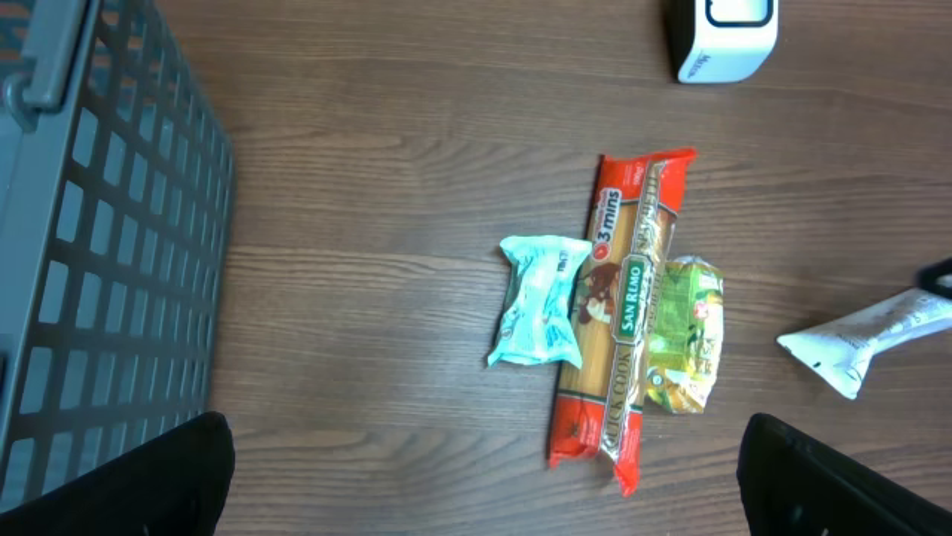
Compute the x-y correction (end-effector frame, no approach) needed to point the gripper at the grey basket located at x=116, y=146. left by 7.6 in and up by 0.7 in
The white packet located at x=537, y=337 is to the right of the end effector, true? yes
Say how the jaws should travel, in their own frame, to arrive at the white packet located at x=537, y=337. right by 2.0 in, down by 6.5 in and forward by 11.1 in
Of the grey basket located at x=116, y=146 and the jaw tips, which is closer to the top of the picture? the grey basket located at x=116, y=146
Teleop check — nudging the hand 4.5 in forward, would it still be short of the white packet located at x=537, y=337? yes
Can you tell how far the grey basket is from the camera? 10.0 in
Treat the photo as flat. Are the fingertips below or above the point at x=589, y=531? above
